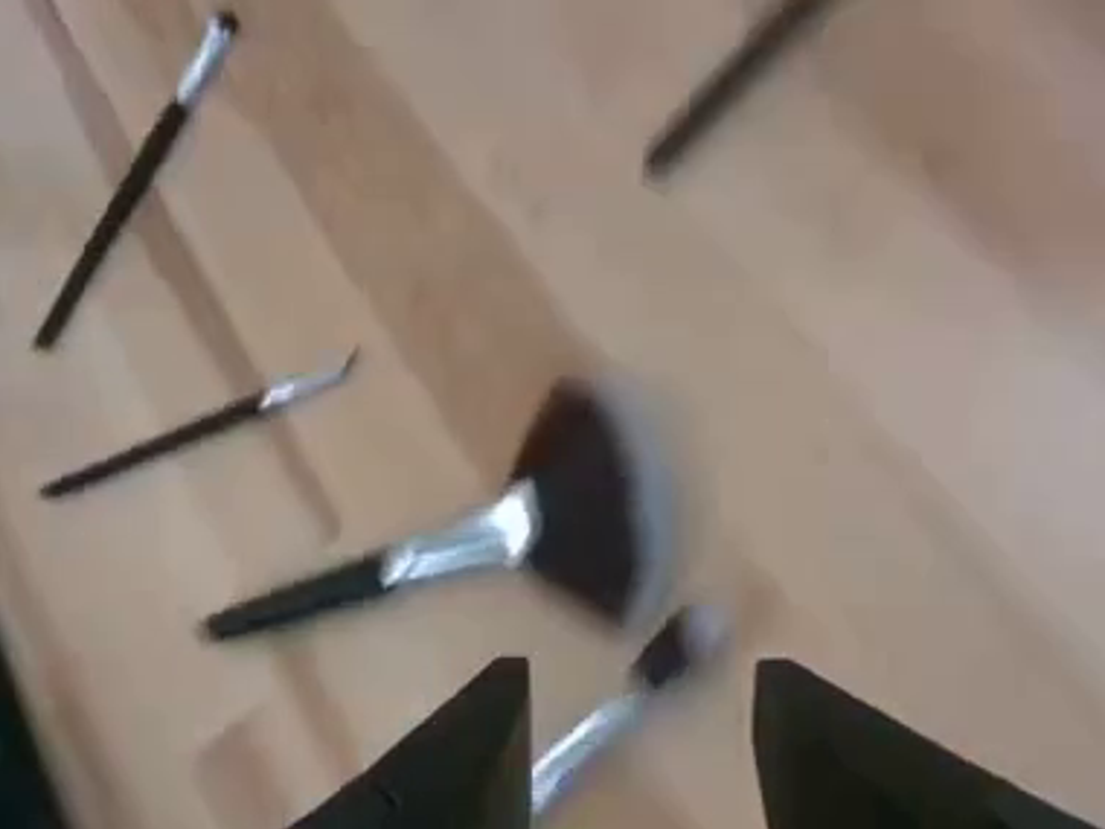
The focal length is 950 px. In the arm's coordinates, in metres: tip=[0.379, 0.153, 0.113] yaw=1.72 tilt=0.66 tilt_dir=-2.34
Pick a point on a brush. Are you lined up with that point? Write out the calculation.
Brush: pixel (580, 522)
Where the gripper would land if it went straight down: (822, 678)
Error right in the picture ≈ -0.061 m
Error up in the picture ≈ 0.040 m
Picture right, in the arm's axes = (cos(yaw), sin(yaw)) = (cos(1.72), sin(1.72)) = (-0.149, 0.989)
Picture up, in the arm's axes = (-sin(yaw), cos(yaw)) = (-0.989, -0.149)
Move = error right × picture right + error up × picture up = -0.061 × (-0.149, 0.989) + 0.040 × (-0.989, -0.149) = (-0.030, -0.066) m
Goal = tip + move = (0.379, 0.153) + (-0.030, -0.066) = (0.349, 0.087) m
Distance to move = √((-0.030)² + (-0.066)²) = 0.072 m
Lined up (within 0.02 m)? 0.072 ≥ 0.02, so no
